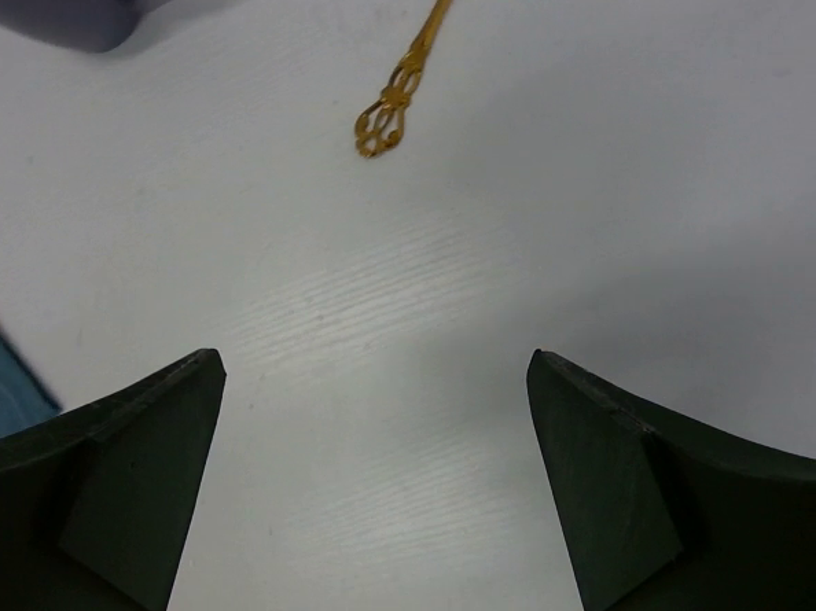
Which side of the fingers is the gold fork at (381, 122) on, and how far over (millimeters)? -> right 4
Please tell me the depth of the gold fork at (381, 122) as seen from the camera. [millimeters] Just the number. -> 281
